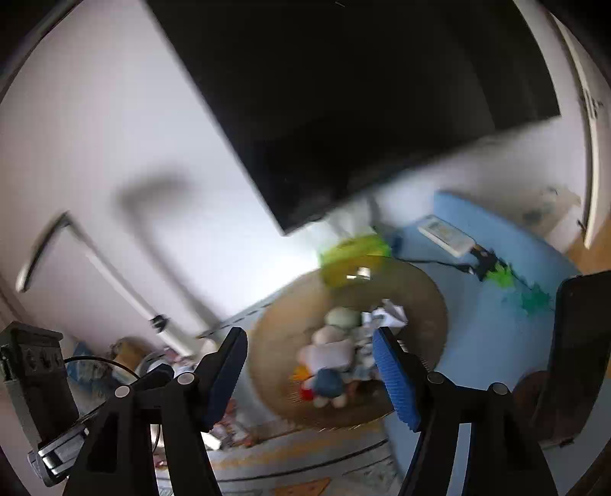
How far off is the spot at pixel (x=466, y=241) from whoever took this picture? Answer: The camera is 357 mm from the spot at pixel (x=466, y=241).
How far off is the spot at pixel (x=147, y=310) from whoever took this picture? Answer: The camera is 400 mm from the spot at pixel (x=147, y=310).
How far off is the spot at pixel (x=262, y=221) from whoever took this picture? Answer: The camera is 440 mm from the spot at pixel (x=262, y=221).
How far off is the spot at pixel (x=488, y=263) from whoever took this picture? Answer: The camera is 299 mm from the spot at pixel (x=488, y=263).
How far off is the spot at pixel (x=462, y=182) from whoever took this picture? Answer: The camera is 451 mm from the spot at pixel (x=462, y=182).
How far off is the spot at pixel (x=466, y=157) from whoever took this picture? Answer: The camera is 418 mm from the spot at pixel (x=466, y=157).
